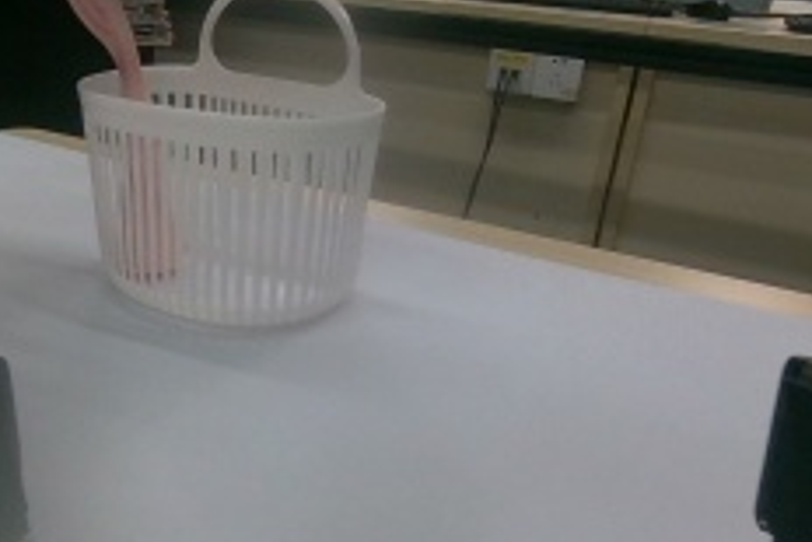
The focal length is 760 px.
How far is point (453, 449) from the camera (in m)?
0.27
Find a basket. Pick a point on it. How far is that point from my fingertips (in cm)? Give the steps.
Where the fingertips would meet: pixel (380, 389), depth ≈ 11.2 cm
Basket: pixel (229, 190), depth ≈ 30.8 cm
Ahead = object depth - fingertip depth = 30.8 - 11.2 = 19.6 cm
Right of the fingertips ≈ -4.5 cm
Down from the fingertips ≈ -6.6 cm
Total distance = sqrt(ahead^2 + right^2 + down^2) = sqrt(19.6^2 + (-4.5)^2 + (-6.6)^2) = 21.2 cm
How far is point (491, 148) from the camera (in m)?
1.49
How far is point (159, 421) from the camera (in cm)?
27.4
